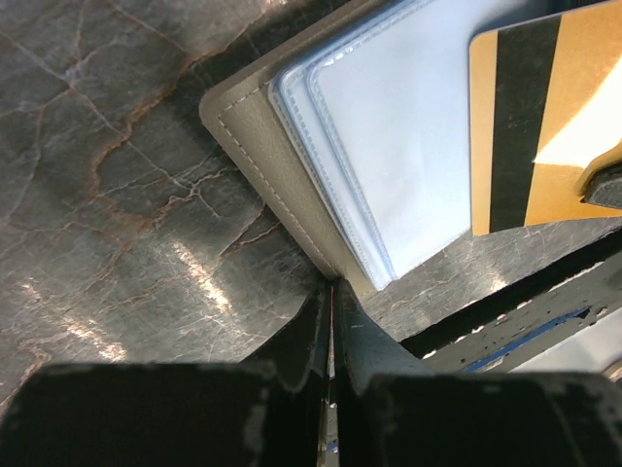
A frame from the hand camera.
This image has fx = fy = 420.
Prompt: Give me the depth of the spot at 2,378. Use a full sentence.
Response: The spot at 2,378 has a depth from the camera of 12.0 cm.

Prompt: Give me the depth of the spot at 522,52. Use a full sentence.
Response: The spot at 522,52 has a depth from the camera of 9.1 cm.

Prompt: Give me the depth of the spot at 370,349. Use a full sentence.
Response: The spot at 370,349 has a depth from the camera of 8.5 cm.

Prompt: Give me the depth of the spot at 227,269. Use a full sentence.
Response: The spot at 227,269 has a depth from the camera of 12.5 cm.

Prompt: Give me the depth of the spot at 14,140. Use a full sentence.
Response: The spot at 14,140 has a depth from the camera of 7.9 cm.

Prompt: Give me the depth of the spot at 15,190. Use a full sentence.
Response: The spot at 15,190 has a depth from the camera of 8.6 cm.

